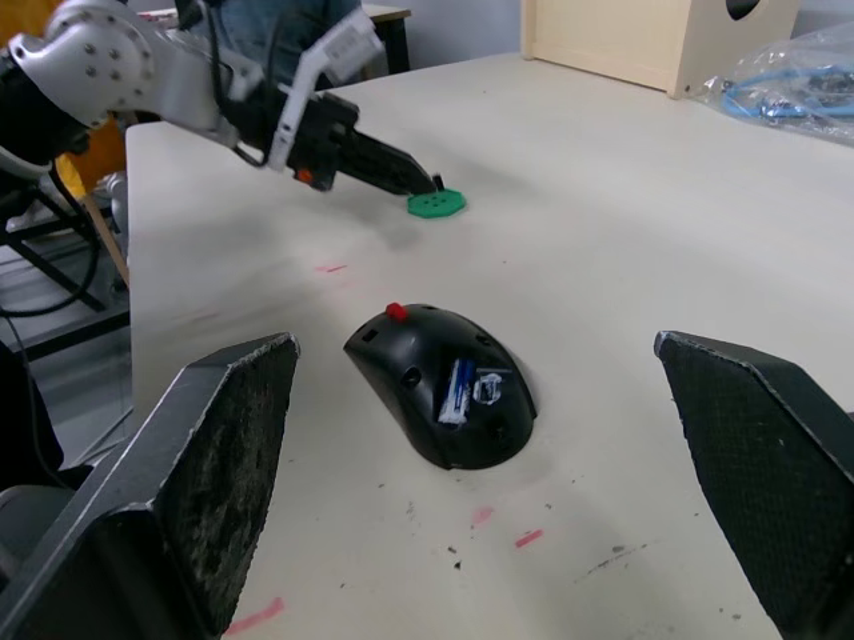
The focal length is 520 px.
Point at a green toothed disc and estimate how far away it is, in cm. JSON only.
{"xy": [443, 203], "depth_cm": 41.3}
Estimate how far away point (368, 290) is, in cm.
33.3
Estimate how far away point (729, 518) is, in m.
0.080
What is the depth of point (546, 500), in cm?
20.2
